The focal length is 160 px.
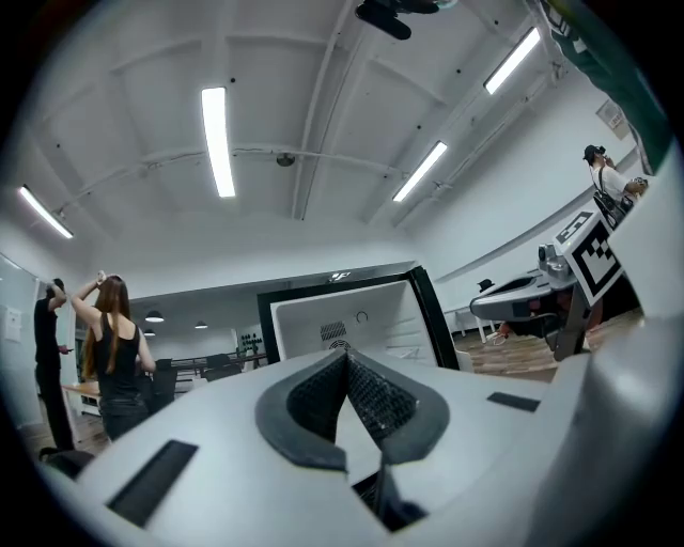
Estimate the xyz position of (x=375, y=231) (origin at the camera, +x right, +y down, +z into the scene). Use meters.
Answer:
(0.778, -0.993, 3.693)

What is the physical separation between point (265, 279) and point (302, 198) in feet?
5.056

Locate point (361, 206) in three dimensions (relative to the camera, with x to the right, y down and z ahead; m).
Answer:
(0.416, -1.454, 3.350)

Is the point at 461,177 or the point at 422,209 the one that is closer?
the point at 461,177

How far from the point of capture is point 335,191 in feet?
9.171

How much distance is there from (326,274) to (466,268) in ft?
9.608

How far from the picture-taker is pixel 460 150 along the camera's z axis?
2.056 meters

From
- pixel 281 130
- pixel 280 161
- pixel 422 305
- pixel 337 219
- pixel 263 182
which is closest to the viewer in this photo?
pixel 422 305

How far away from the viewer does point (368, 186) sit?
2854 millimetres

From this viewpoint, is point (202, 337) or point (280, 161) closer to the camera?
point (280, 161)

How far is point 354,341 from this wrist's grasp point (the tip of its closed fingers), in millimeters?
447

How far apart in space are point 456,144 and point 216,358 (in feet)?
15.369

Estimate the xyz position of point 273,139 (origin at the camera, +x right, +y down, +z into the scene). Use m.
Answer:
(-0.916, -1.766, 1.662)

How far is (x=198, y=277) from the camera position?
206.1cm

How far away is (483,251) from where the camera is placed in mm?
2522

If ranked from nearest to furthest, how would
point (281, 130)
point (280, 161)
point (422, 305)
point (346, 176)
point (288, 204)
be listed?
point (422, 305)
point (280, 161)
point (281, 130)
point (346, 176)
point (288, 204)

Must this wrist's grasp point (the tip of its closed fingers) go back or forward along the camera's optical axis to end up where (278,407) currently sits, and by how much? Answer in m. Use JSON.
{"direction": "back", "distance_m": 0.063}

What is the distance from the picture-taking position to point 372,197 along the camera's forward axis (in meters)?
3.147

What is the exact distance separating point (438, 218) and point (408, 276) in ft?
11.859

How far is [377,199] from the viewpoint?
3138 mm

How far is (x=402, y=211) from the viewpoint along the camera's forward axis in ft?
11.790

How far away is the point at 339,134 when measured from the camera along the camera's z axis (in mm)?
1685

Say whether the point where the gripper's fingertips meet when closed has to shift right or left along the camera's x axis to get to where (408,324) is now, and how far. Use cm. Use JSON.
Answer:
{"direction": "right", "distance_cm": 18.7}

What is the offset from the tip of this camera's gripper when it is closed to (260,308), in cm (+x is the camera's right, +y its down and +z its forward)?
(-15.5, 0.9, 15.5)

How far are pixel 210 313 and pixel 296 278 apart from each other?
2.311 meters

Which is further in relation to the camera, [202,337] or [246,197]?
[202,337]

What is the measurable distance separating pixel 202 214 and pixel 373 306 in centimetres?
342.7
